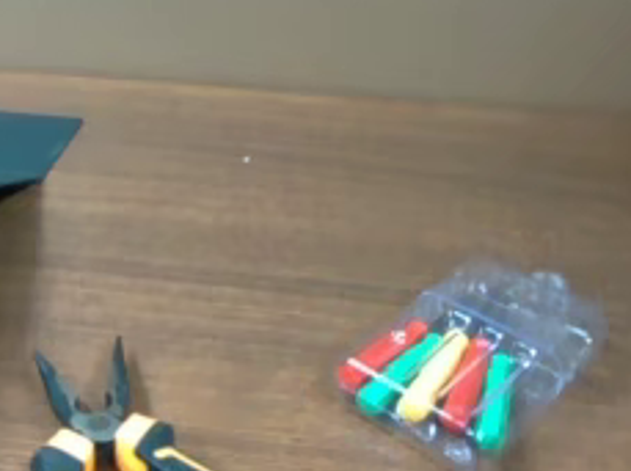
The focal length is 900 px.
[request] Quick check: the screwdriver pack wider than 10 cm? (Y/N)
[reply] N
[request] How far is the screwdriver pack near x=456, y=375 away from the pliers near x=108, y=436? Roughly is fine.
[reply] around 14 cm
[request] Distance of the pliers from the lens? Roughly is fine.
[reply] around 32 cm
